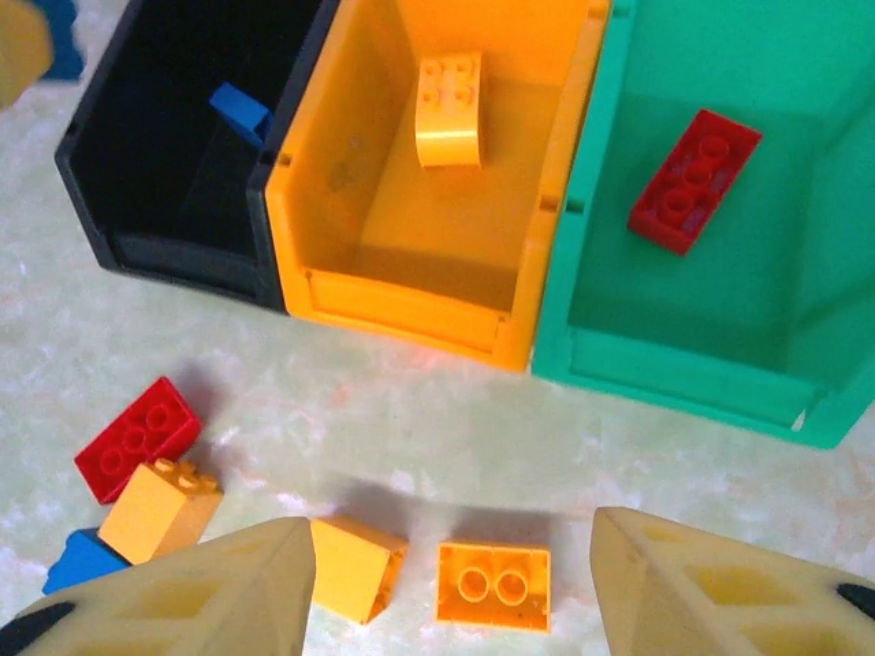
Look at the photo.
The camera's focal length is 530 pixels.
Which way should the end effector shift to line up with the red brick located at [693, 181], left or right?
right

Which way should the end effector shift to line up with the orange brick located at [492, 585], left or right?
right

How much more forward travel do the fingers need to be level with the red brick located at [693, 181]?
approximately 18.7 centimetres

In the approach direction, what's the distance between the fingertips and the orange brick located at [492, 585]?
approximately 9.0 centimetres

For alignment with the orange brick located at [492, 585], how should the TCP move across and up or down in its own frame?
right: 2.0 centimetres; down: 12.2 centimetres

